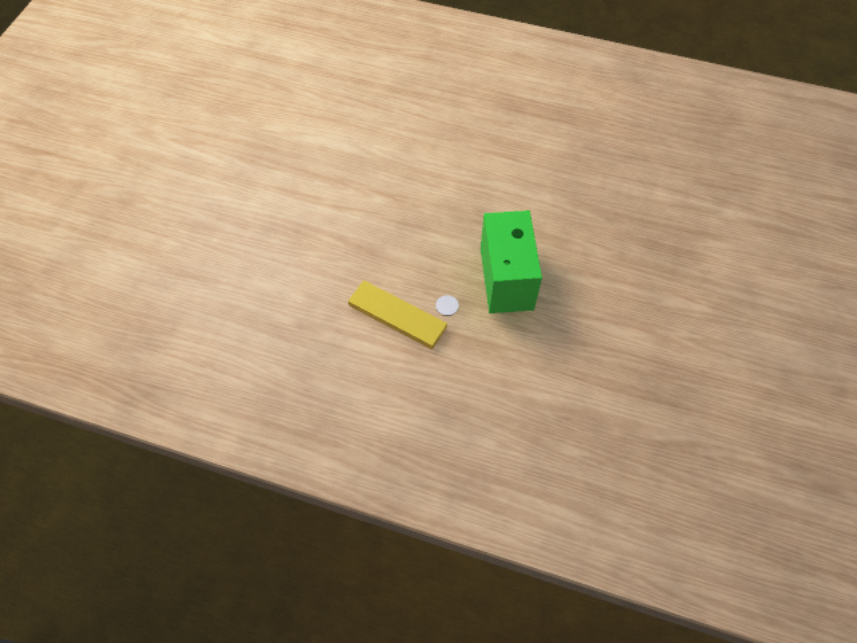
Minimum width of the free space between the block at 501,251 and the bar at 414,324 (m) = 0.044 metres
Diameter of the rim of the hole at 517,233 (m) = 0.012 metres
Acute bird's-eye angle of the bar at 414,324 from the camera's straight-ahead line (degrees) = 59 degrees
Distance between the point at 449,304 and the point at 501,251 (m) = 0.079 metres
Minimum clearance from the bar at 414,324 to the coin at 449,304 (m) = 0.009 metres
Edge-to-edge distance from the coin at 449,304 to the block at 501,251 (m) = 0.029 metres
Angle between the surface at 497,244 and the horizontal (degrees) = 0 degrees
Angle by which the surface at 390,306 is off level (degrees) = 0 degrees
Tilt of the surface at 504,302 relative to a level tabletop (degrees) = 90 degrees
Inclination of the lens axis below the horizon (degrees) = 62 degrees
